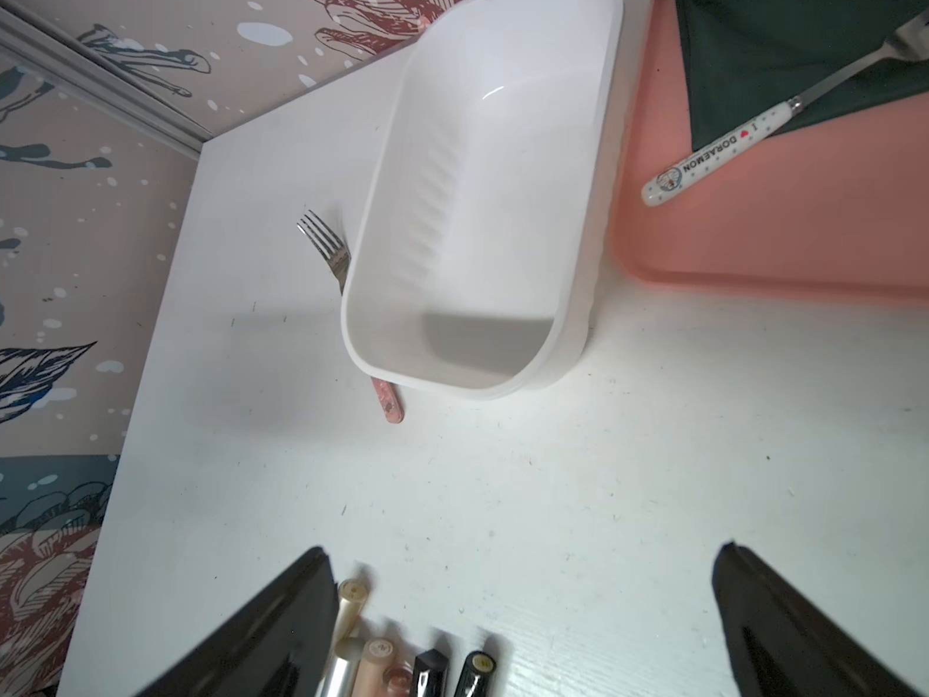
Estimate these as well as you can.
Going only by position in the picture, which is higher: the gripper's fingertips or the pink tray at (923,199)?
The pink tray at (923,199).
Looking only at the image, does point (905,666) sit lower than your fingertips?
Yes.
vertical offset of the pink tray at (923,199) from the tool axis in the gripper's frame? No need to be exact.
6 centimeters up.
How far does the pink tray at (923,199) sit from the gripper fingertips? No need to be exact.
23 centimeters.
